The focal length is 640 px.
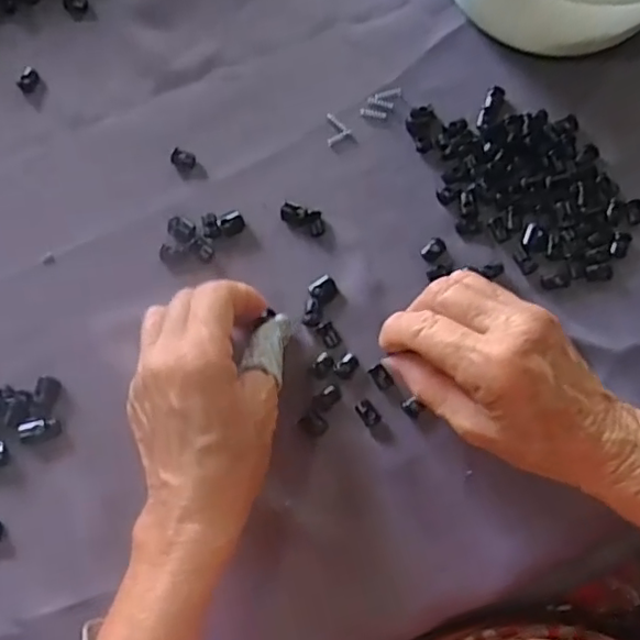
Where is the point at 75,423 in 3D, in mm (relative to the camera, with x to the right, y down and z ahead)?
(-134, 57, 353)

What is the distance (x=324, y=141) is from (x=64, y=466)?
0.780 feet

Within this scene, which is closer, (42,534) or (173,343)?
(173,343)

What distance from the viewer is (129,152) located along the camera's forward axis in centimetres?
38.5

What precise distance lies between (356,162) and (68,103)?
18.0 cm

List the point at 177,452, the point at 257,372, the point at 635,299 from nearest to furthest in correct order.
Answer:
the point at 177,452
the point at 257,372
the point at 635,299

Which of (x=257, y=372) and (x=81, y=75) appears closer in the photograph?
(x=257, y=372)

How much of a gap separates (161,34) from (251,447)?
0.865 feet

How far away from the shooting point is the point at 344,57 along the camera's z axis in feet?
1.301

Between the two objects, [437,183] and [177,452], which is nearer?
[177,452]

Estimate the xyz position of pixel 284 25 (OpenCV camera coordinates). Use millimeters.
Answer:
(-22, -184, 402)

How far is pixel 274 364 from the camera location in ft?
1.080

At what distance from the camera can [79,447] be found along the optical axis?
1.149 ft

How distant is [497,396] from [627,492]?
7.3cm

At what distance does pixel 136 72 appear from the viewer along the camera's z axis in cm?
39.3

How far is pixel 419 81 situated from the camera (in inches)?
15.38

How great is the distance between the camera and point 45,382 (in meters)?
0.355

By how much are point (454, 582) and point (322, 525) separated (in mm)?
75

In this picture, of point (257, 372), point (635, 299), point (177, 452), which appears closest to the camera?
point (177, 452)

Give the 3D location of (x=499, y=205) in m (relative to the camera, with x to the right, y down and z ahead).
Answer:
(0.105, -0.067, 0.374)

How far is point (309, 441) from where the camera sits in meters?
0.349

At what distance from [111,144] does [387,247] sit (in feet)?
0.581

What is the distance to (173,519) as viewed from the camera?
0.283m
